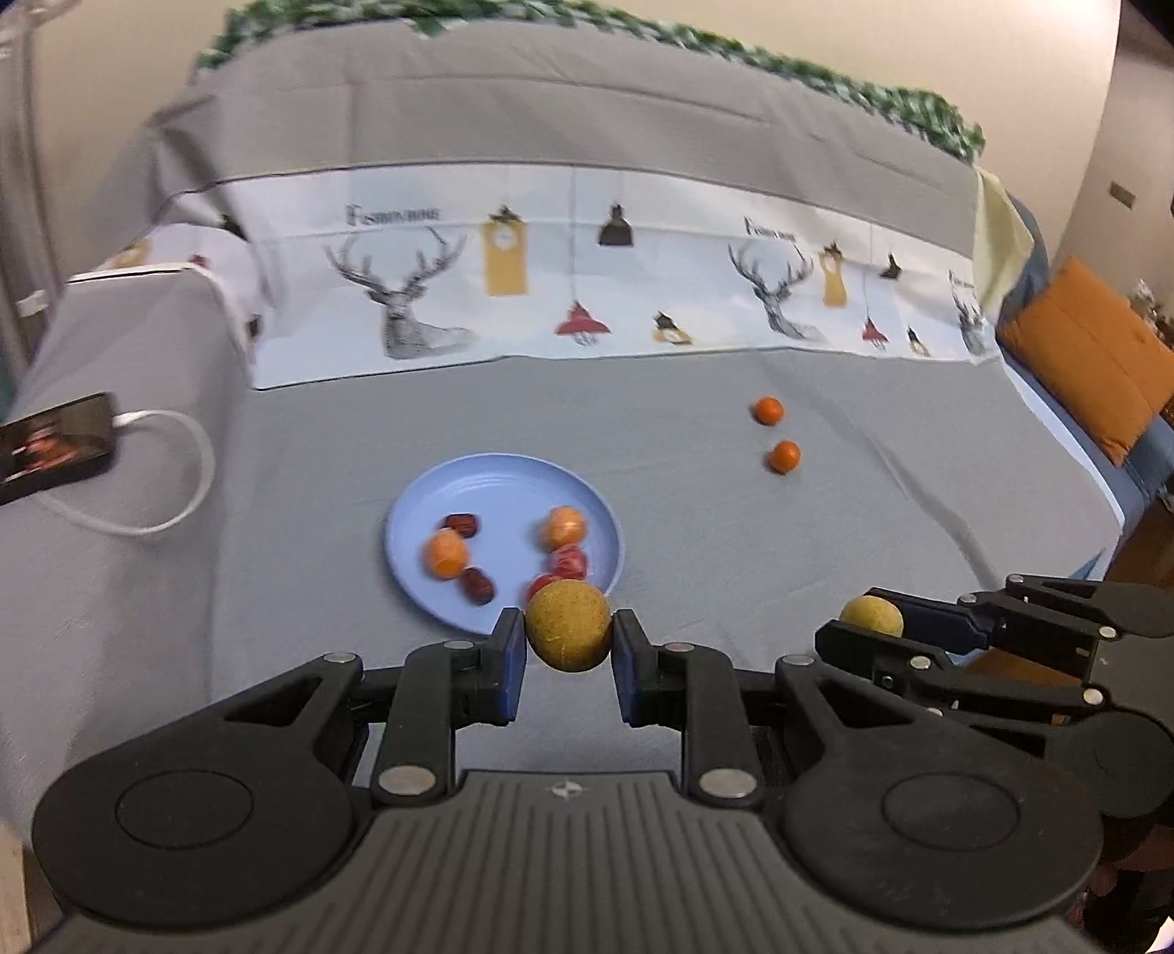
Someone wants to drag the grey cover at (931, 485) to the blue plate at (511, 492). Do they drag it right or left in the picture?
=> left
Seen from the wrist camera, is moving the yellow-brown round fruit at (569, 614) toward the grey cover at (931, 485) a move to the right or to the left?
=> right
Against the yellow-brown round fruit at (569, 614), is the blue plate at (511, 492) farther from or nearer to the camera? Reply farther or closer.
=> farther
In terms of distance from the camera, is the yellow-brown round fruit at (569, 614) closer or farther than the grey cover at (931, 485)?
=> closer
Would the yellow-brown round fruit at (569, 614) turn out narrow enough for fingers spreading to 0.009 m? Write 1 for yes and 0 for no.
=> 0
